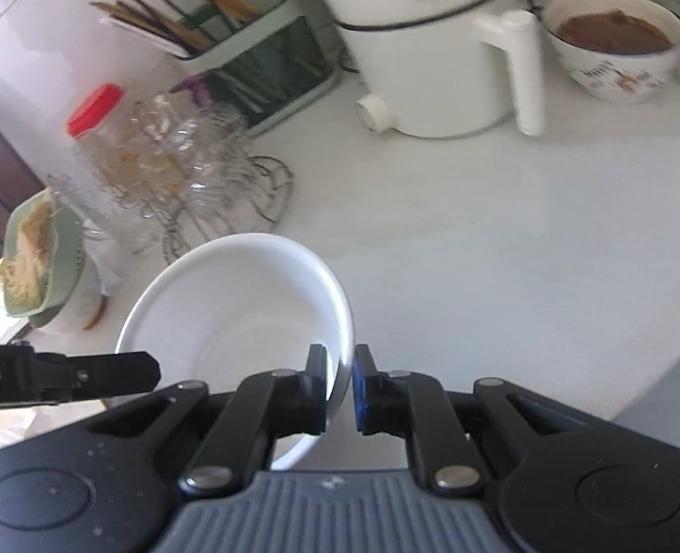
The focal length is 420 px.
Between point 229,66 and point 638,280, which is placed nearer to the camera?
point 638,280

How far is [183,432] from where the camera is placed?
7.3 cm

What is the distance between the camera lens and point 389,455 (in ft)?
0.832

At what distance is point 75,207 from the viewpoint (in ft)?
1.338

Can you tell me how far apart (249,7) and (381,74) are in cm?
19.2

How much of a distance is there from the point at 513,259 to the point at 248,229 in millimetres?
259

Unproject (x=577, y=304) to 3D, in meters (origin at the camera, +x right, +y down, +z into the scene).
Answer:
(0.163, 0.021, 0.256)

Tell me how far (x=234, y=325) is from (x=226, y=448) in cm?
13.1

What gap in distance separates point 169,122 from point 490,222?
323 mm

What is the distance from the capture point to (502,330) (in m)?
0.270

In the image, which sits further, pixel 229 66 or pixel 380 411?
pixel 229 66

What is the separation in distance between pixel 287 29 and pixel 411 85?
0.207 meters

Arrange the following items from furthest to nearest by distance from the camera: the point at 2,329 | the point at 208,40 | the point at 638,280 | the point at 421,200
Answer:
the point at 2,329
the point at 208,40
the point at 421,200
the point at 638,280

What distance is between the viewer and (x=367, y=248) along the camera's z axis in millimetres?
353

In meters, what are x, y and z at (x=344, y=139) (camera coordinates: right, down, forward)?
(0.006, -0.150, 0.445)

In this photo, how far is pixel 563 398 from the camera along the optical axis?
0.753 feet

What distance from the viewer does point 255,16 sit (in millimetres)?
410

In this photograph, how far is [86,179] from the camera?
0.416 m

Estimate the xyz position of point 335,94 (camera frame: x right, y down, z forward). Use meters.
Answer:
(-0.005, -0.232, 0.504)

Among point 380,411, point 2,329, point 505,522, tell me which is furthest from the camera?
point 2,329

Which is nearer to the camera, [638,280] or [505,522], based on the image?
[505,522]

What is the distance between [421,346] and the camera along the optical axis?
0.288 m

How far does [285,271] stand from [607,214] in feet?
0.843
